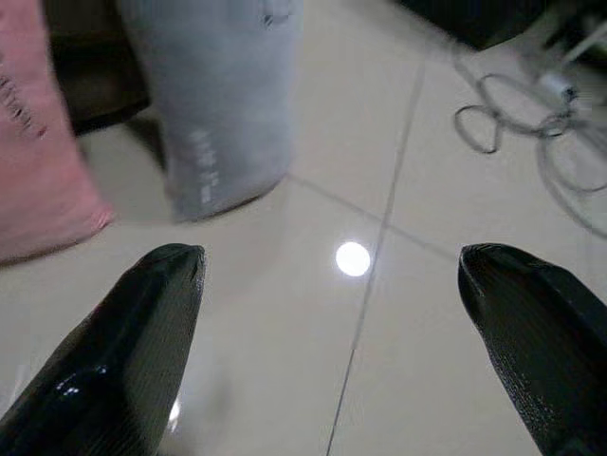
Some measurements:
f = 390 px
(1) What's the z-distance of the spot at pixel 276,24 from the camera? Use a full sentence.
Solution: The depth of the spot at pixel 276,24 is 482 millimetres.
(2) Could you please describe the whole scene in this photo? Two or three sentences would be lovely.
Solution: The view looks down at a shiny, pale tiled floor with a bright light reflected in it, and two dark gripper fingers reach in from the bottom corners. A pink pillow and a grey pillow, both with lettering on them, stand at the upper left. A tangled grey cable lies at the upper right, near a dark object at the top edge.
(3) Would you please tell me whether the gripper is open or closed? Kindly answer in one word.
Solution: Open
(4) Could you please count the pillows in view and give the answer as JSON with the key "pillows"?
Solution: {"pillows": 2}
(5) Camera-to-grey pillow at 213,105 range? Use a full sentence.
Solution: The depth of the grey pillow at 213,105 is 497 millimetres.
